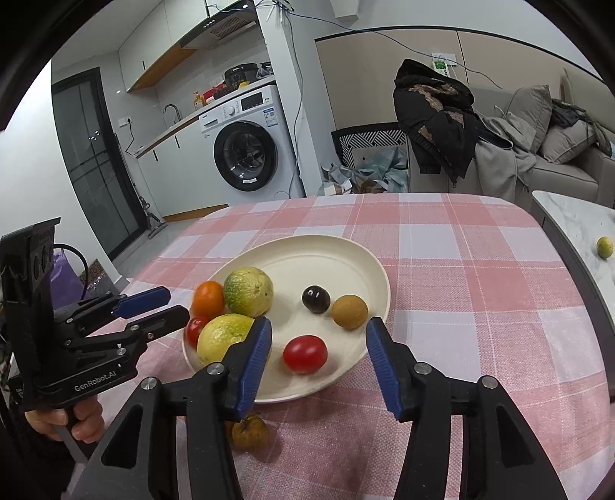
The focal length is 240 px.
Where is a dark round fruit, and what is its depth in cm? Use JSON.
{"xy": [314, 297], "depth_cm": 19.5}
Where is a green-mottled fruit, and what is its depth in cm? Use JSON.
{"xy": [248, 289], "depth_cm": 19.8}
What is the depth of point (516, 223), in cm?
23.2
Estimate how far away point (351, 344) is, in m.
0.170
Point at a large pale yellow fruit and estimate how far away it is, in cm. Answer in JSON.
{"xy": [225, 330], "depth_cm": 14.7}
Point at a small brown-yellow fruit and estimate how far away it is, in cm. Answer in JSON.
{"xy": [349, 311], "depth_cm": 17.3}
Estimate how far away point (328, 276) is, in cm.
24.0
